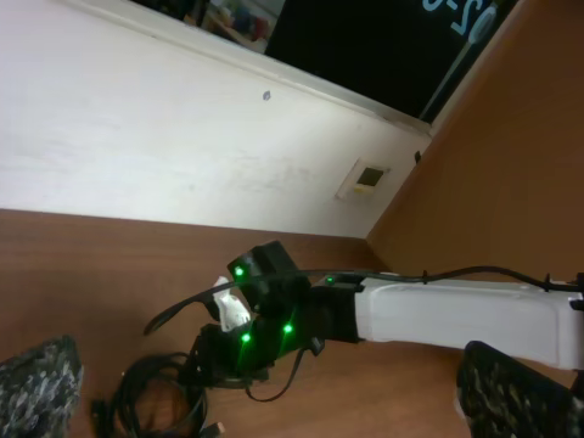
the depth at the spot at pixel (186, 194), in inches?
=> 32.8
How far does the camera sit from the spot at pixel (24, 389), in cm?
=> 7.1
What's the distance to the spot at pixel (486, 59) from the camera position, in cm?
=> 103.7
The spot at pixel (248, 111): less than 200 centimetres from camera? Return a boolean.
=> true
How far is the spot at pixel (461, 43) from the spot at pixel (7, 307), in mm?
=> 1107
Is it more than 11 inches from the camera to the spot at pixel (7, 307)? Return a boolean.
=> true
